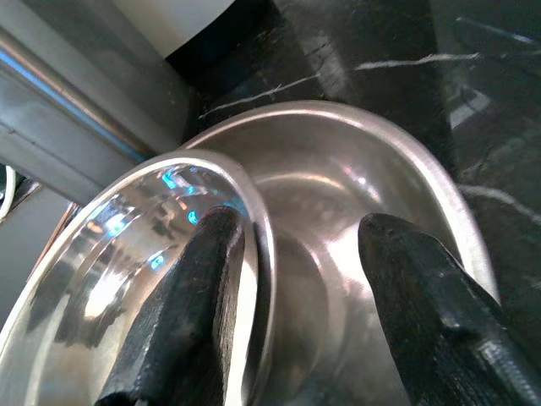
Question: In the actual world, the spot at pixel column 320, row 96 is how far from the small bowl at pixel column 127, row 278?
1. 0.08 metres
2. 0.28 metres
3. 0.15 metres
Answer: 3

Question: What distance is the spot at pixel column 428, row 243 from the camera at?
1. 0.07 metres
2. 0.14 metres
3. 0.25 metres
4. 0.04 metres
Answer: 1

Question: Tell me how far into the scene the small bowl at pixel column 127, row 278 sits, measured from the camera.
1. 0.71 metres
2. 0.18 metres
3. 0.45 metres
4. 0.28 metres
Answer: 2

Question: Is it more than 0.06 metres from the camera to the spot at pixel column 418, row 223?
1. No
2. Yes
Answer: 2

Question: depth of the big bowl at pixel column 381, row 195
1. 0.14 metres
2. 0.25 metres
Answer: 1

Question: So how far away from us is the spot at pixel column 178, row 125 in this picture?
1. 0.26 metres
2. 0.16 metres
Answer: 1

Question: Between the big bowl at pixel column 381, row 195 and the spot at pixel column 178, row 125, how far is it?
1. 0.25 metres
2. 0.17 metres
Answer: 2

